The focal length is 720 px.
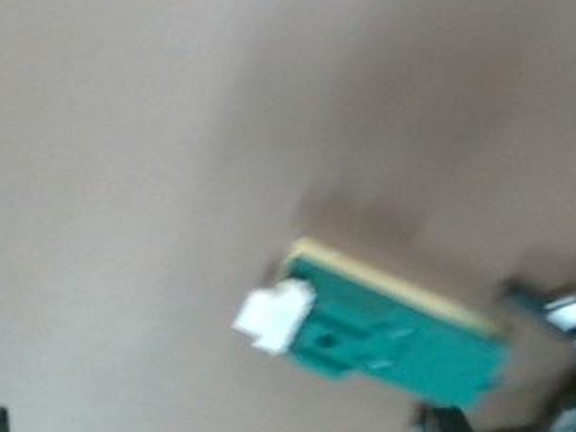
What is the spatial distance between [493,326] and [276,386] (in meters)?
0.126

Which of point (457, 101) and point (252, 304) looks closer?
point (457, 101)

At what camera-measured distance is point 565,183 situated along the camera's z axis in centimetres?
35.6

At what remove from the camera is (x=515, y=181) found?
35.8 cm

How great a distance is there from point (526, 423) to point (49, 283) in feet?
0.920

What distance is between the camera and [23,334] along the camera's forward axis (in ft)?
1.391

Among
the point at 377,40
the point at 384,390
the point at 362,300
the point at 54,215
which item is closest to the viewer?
the point at 377,40

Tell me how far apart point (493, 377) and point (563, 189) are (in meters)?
0.101

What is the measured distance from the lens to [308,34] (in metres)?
0.334

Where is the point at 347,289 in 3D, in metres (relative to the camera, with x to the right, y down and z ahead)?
(0.029, 0.036, 0.361)

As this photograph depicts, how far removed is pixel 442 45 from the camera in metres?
0.331

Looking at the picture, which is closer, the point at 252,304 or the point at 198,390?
the point at 252,304

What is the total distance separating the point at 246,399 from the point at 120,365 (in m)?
0.077

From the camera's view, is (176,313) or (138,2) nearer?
(138,2)

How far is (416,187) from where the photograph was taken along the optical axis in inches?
14.29

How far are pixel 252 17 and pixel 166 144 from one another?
3.10 inches

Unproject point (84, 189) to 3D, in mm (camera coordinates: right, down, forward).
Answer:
(-108, -15, 379)

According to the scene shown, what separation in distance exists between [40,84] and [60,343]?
0.157 metres

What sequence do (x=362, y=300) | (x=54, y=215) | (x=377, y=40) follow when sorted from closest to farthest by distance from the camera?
(x=377, y=40)
(x=362, y=300)
(x=54, y=215)

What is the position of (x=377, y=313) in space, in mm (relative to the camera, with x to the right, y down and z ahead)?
(43, 47, 355)

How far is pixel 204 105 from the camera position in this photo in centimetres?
35.3

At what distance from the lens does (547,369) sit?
40.4 centimetres

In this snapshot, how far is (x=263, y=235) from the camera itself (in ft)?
1.254
